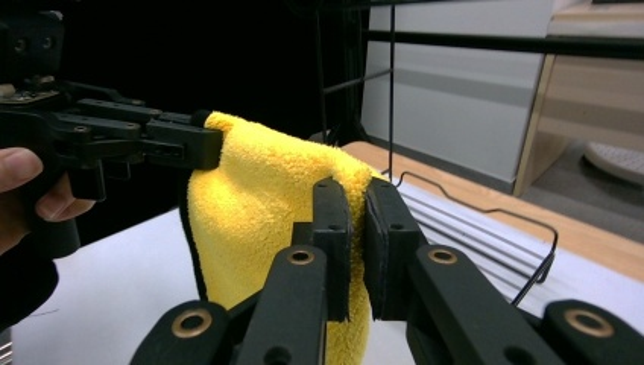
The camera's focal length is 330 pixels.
farther object (point (571, 46) | point (488, 20)) ... point (488, 20)
spatial distance point (565, 133) to point (169, 280) ... 1.430 m
point (567, 96) distance to camera ... 1.193 m
measured distance point (236, 297) to point (571, 46) ... 1.053 m
point (169, 280) observed depth ... 0.380 m
depth at point (539, 297) ... 0.319 m
